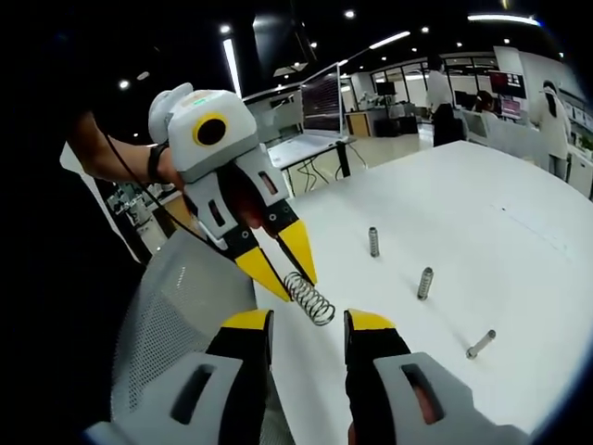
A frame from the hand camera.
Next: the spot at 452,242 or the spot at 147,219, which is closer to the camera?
spot at 452,242

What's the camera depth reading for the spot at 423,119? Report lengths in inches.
160.8

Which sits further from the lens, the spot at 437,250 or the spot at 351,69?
spot at 351,69

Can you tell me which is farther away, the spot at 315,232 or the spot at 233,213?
spot at 315,232

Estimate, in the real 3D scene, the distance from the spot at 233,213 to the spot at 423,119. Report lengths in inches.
234.7

